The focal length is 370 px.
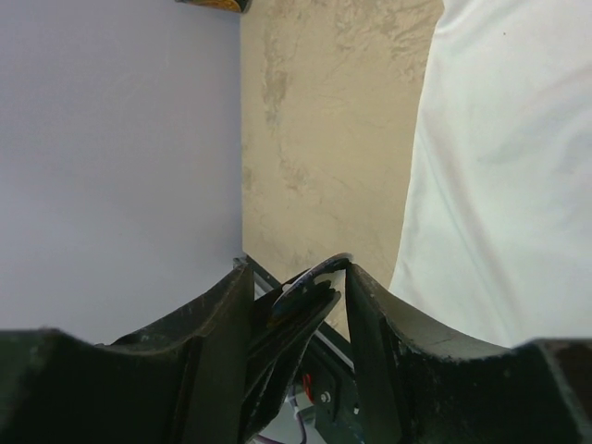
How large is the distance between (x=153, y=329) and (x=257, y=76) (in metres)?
0.565

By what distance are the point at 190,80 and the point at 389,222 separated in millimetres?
469

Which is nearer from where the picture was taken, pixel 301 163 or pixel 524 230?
pixel 524 230

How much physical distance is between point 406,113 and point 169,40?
0.474m

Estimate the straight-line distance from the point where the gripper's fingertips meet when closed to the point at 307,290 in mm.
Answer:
9

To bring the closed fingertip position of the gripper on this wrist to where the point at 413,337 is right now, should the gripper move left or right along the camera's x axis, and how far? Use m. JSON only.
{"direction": "right", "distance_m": 0.024}

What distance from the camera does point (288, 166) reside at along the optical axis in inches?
20.49

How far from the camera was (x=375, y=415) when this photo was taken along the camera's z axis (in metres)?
0.084

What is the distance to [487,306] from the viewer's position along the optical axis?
0.865 ft

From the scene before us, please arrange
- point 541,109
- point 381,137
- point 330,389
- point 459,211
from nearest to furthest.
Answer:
point 541,109 → point 459,211 → point 381,137 → point 330,389

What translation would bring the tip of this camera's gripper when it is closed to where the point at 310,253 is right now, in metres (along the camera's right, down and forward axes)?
(0.011, 0.017, 0.343)

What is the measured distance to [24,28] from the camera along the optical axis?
20.27 inches

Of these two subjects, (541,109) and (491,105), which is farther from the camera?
(491,105)

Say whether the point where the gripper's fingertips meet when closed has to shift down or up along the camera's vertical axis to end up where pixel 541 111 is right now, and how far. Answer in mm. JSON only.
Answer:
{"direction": "up", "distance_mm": 88}

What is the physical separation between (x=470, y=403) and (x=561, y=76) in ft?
0.763

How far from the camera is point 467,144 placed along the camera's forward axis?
264 millimetres

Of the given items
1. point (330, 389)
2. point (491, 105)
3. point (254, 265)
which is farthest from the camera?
point (254, 265)

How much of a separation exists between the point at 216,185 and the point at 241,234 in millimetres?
109

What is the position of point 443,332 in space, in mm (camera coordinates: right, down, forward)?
(30, 22, 77)

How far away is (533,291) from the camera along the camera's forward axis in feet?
0.766

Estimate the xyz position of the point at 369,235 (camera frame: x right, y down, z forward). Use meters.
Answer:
(0.068, 0.008, 0.378)

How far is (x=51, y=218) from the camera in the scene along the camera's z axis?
58.9 cm

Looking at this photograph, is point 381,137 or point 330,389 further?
point 330,389

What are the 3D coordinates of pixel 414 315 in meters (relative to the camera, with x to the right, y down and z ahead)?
(0.028, 0.022, 0.090)

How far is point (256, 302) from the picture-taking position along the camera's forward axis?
148mm

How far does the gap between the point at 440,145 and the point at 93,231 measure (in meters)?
0.584

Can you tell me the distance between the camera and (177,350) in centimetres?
6.1
